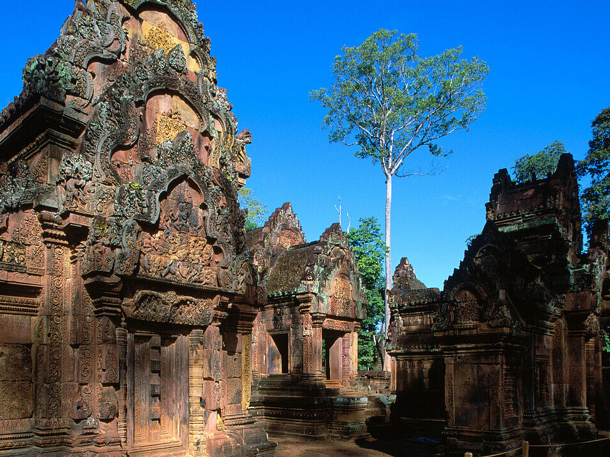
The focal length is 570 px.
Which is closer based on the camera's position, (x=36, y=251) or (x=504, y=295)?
(x=36, y=251)

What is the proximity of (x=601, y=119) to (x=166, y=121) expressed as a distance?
80.8 feet

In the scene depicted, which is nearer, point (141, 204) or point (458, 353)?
point (141, 204)

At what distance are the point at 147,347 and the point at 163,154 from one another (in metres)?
2.84

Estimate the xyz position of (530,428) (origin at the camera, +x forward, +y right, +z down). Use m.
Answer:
(10.80, 4.24, 3.76)

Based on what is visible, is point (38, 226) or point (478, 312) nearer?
point (38, 226)

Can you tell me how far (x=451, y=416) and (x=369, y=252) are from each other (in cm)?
2020

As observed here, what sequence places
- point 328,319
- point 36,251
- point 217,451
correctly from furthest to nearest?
1. point 328,319
2. point 217,451
3. point 36,251

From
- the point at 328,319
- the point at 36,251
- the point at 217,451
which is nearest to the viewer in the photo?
the point at 36,251

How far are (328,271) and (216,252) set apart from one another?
10.2 meters

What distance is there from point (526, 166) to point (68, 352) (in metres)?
31.3

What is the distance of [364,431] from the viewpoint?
57.3ft

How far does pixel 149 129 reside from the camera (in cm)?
867

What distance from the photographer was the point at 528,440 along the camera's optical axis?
10645 millimetres

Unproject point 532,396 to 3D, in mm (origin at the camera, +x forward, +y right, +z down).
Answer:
(11152, 4421, 3263)

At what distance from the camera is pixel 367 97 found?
28389mm

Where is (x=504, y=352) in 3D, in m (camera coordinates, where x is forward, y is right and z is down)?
(9.62, 3.34, 2.08)

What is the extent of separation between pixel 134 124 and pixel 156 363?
354cm

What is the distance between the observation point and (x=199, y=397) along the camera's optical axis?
8881 mm

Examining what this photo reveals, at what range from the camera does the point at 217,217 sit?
29.2ft

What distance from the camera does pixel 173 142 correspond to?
8.58 meters

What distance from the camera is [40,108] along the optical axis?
7464mm

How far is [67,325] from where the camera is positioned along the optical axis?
7.47 metres
